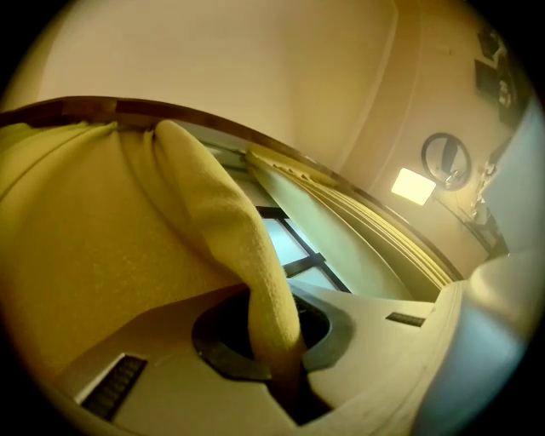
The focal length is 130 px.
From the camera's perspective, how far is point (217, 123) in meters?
0.464

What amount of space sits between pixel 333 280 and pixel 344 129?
209.6 centimetres

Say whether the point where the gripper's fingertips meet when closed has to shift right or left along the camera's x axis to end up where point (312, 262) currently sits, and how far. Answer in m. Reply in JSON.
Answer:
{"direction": "right", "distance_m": 0.138}

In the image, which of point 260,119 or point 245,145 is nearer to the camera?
point 245,145

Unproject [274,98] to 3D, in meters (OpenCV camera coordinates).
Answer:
(0.035, -1.051, 0.919)

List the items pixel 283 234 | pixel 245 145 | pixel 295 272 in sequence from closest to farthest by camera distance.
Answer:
pixel 295 272
pixel 283 234
pixel 245 145

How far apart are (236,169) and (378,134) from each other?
7.439ft

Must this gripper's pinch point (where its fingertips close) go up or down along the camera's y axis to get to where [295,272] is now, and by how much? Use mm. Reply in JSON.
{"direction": "down", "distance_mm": 115}

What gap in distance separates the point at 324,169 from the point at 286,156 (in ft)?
1.463

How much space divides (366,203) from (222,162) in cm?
145.2

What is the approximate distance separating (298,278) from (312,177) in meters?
1.003

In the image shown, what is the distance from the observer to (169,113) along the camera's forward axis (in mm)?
344

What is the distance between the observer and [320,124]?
1.324 meters

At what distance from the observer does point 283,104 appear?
3.249ft

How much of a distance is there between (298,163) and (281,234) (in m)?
0.597

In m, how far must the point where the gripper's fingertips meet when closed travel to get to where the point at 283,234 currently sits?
0.386

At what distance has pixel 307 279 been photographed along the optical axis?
1.142ft

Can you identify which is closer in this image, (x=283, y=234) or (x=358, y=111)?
(x=283, y=234)

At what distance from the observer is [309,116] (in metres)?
1.191

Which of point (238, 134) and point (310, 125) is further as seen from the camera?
point (310, 125)

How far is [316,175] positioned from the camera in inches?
43.29

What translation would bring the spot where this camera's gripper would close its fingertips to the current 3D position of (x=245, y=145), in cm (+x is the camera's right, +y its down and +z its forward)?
(-15.0, -44.9, 55.8)

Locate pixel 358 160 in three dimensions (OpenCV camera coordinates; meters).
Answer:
(1.437, -0.899, 1.784)

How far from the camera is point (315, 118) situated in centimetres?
124.3

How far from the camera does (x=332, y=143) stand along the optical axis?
1.619 metres

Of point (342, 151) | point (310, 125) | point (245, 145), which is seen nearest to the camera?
point (245, 145)

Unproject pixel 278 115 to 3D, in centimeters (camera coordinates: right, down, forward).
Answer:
(6.9, -94.8, 104.0)
